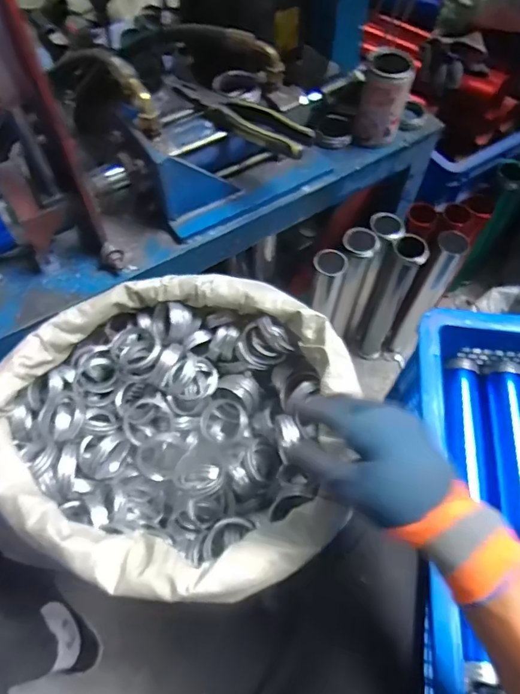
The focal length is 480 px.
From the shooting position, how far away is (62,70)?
2.079 feet

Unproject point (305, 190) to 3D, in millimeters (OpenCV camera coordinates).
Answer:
(63, -216, 655)

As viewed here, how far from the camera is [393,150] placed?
0.711 meters

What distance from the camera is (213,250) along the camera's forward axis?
2.070ft

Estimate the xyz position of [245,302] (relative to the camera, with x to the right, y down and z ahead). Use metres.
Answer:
(-0.017, -0.052, 0.557)

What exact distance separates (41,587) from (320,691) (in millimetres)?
558

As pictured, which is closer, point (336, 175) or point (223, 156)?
point (223, 156)

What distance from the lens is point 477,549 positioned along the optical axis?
1.027 ft

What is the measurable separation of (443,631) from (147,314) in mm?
461

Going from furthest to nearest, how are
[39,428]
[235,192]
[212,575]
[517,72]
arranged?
1. [517,72]
2. [235,192]
3. [39,428]
4. [212,575]

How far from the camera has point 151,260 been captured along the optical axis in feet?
1.928

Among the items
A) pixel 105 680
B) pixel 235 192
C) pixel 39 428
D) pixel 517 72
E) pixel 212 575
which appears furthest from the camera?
pixel 517 72

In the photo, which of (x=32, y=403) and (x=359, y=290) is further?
(x=359, y=290)

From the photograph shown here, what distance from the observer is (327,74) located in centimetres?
69.1

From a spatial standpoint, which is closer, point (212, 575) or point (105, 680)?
point (212, 575)

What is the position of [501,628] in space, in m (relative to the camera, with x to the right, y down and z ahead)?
(0.153, 0.178, 0.300)

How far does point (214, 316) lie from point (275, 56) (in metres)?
0.324

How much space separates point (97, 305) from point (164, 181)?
6.51 inches

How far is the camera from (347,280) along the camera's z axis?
33.70 inches

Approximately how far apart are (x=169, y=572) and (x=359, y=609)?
0.179 m

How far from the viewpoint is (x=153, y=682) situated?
796mm

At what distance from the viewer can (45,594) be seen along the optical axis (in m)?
0.786

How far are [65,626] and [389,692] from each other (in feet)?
1.777
